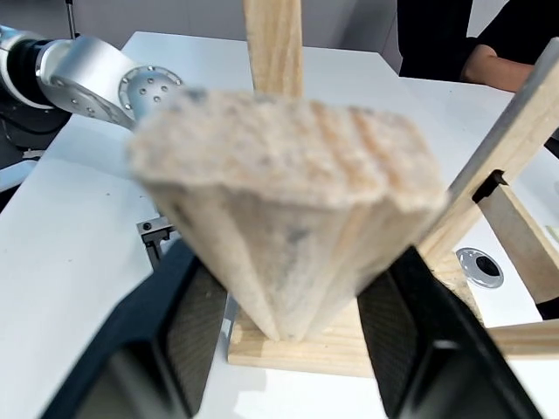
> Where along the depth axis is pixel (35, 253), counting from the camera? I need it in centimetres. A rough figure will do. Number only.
26
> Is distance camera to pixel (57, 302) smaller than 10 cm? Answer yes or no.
no
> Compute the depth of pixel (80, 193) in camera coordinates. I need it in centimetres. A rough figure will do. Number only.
32
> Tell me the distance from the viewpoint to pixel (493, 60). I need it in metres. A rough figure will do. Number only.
0.73
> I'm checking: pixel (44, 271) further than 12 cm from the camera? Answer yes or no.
yes
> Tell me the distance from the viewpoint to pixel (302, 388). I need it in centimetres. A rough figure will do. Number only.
21
